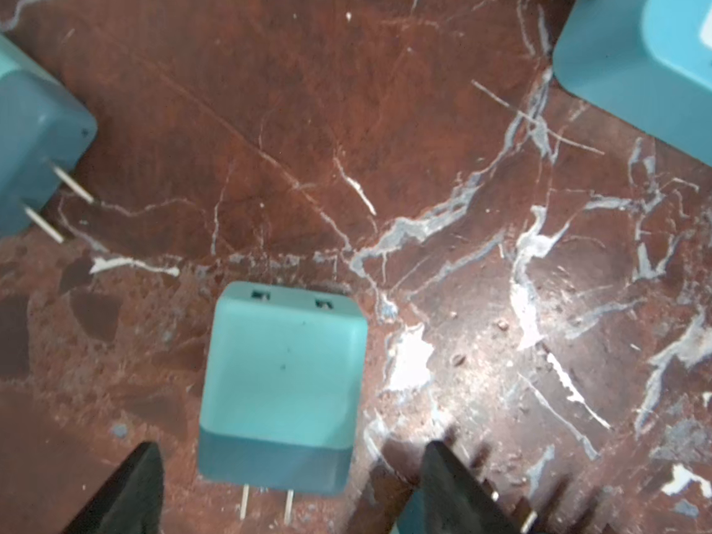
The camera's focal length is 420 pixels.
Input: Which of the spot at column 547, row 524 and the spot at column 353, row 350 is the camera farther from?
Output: The spot at column 547, row 524.
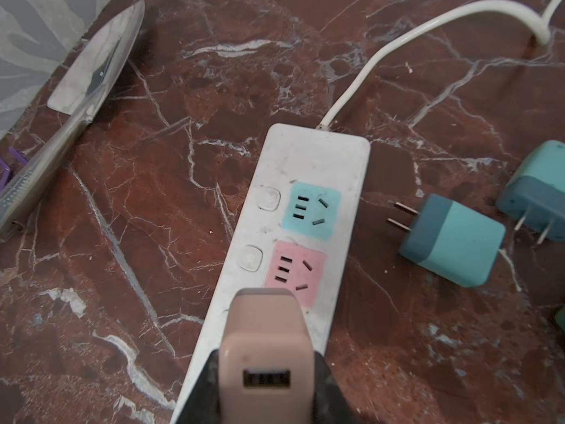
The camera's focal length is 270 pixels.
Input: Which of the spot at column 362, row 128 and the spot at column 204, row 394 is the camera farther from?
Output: The spot at column 362, row 128.
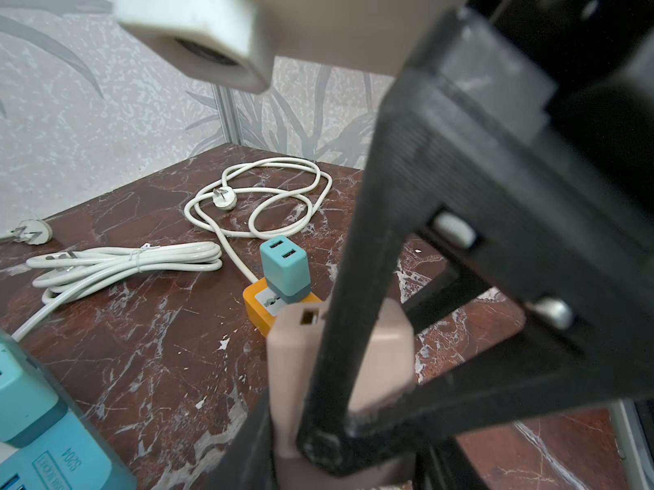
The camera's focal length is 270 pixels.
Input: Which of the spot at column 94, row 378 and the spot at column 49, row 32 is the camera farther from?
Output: The spot at column 49, row 32.
